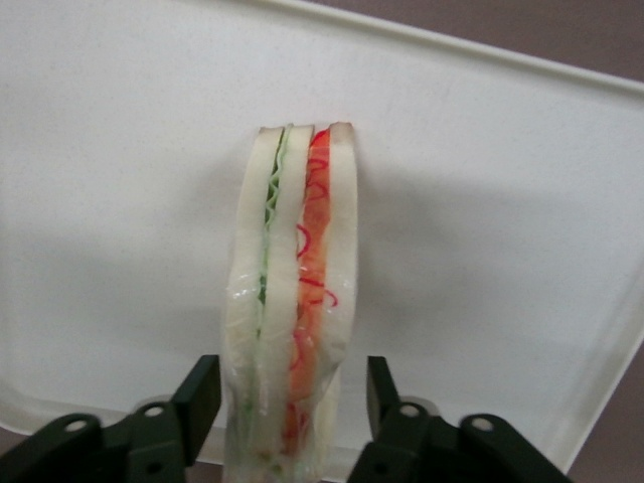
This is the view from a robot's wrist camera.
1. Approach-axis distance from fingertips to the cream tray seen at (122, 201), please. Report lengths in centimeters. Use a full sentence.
The gripper's remaining advance to be level with the cream tray seen at (122, 201) is 5.2 cm.
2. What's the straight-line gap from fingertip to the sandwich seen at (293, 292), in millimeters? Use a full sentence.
The straight-line distance between the gripper tips and the sandwich seen at (293, 292) is 45 mm.
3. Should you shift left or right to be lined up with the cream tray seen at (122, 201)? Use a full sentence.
The cream tray seen at (122, 201) is positioned to the gripper's left.
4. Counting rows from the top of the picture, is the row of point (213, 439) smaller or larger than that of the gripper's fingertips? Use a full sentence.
The row number is larger for point (213, 439).
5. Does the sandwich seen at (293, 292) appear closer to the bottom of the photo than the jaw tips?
No.
